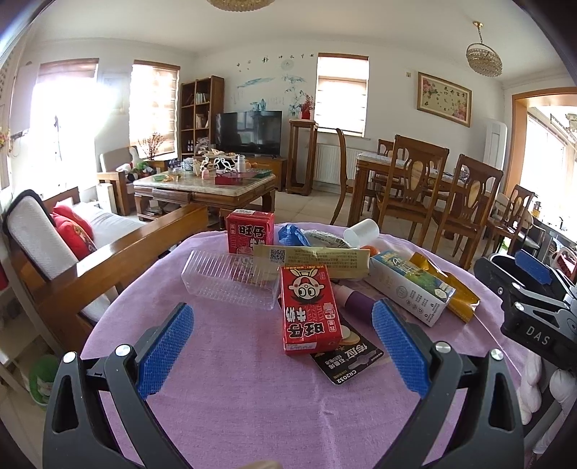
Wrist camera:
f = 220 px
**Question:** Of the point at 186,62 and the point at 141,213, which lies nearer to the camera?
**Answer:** point at 141,213

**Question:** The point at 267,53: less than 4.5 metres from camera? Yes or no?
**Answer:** yes

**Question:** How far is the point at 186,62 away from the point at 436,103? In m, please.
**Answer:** 4.43

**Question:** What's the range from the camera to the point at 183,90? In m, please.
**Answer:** 3.18

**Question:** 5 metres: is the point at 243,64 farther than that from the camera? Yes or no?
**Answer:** no

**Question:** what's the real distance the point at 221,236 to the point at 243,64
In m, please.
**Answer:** 4.10

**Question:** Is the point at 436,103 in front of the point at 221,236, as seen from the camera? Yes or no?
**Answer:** no

